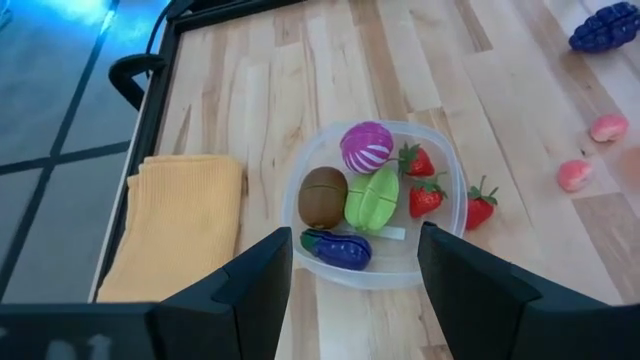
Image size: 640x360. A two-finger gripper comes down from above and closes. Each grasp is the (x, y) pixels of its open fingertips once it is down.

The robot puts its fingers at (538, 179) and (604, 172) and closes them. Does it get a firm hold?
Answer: Yes

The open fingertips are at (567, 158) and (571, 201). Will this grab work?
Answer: Yes

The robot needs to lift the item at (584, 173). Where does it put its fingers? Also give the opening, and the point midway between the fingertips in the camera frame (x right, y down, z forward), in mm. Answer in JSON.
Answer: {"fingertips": [[546, 165], [595, 193]], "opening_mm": 49, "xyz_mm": [247, -4, 322]}

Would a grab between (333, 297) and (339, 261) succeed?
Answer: Yes

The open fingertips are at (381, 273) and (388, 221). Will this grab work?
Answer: No

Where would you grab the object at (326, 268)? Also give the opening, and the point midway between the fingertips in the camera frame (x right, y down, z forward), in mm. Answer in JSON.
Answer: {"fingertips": [[353, 301], [359, 266]], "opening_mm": 32, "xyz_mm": [31, 92, 297]}

